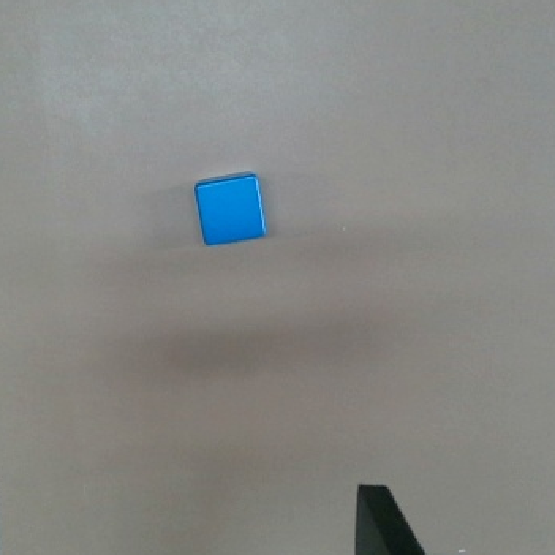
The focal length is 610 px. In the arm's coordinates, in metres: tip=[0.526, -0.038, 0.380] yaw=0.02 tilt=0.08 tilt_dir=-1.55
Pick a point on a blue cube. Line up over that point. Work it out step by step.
Blue cube: at (230, 207)
Where the gripper would land: (205, 256)
Error right in the picture ≈ 0.021 m
Error up in the picture ≈ 0.047 m
Picture right, in the arm's axes = (cos(yaw), sin(yaw)) = (cos(0.02), sin(0.02)) = (1.000, 0.020)
Picture up, in the arm's axes = (-sin(yaw), cos(yaw)) = (-0.020, 1.000)
Move = error right · picture right + error up · picture up = 0.021 · (1.000, 0.020) + 0.047 · (-0.020, 1.000) = (0.020, 0.047) m
Goal = tip + move = (0.526, -0.038) + (0.020, 0.047) = (0.546, 0.009) m
Distance to move = √(0.020² + 0.047²) = 0.051 m
Lined up to begin with (within 0.02 m)? 0.051 ≥ 0.02, so no
